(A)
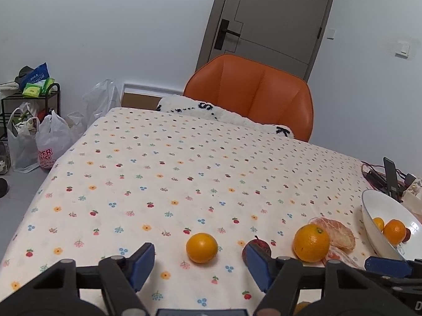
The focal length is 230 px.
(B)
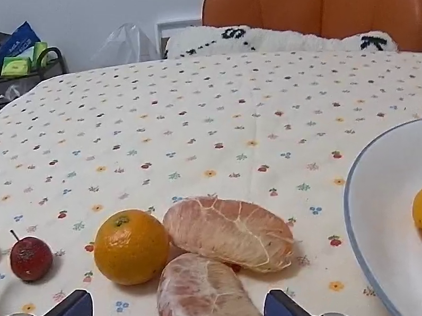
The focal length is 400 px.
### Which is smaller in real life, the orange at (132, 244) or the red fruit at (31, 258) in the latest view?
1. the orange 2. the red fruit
2

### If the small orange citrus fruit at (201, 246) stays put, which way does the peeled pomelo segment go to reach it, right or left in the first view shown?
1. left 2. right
1

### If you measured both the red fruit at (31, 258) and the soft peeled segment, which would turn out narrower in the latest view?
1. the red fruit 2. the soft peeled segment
1

